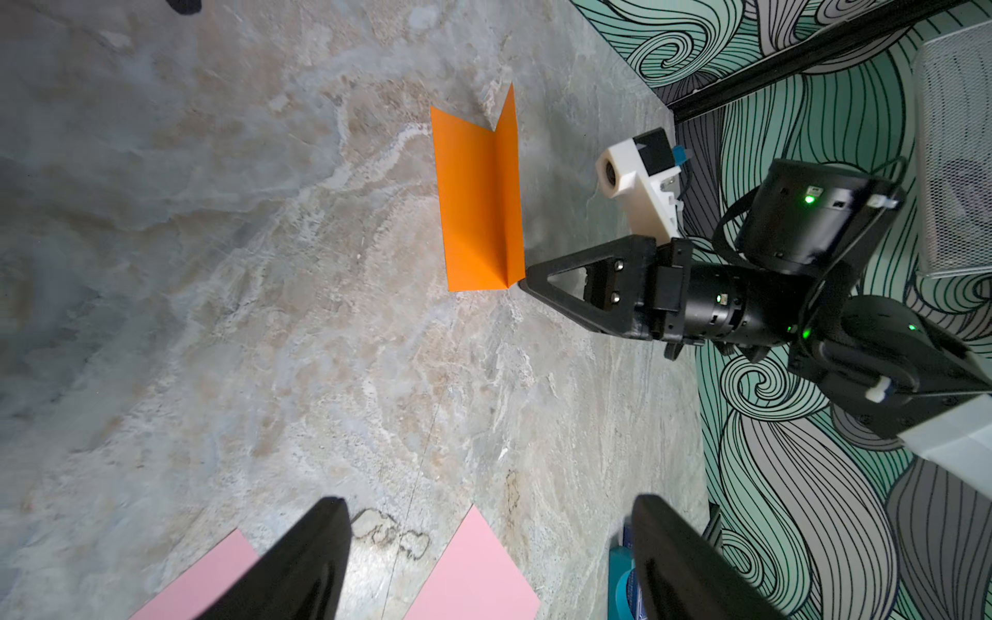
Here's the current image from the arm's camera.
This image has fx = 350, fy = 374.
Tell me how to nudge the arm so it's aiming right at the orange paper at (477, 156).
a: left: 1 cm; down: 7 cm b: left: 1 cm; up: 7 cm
b
